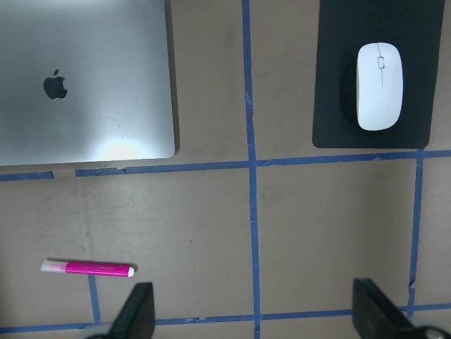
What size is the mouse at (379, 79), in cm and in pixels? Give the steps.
True size ≈ 11.2 cm
Opposite edges: (379, 42), (379, 130)
Apparent size = 130 − 42 = 88 px
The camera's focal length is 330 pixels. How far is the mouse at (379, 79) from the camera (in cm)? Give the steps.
Depth = focal length × true size ÷ apparent size = 330 × 11.2 ÷ 88 = 42.0 cm
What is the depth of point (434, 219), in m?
0.482
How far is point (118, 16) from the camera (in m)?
0.420
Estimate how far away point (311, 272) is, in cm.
49.5
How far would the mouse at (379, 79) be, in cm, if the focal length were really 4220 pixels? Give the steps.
Depth = focal length × true size ÷ apparent size = 4220 × 11.2 ÷ 88 = 537.1 cm
